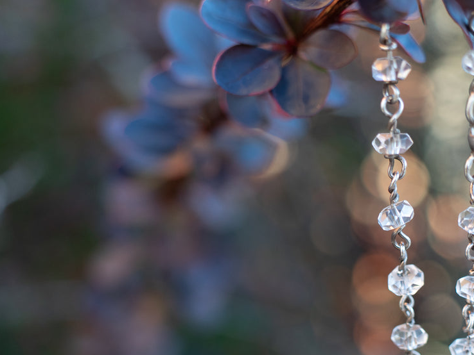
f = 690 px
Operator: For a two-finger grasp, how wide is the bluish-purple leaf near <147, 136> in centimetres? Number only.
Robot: 1.1
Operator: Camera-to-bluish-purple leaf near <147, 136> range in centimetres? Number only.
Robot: 13.3
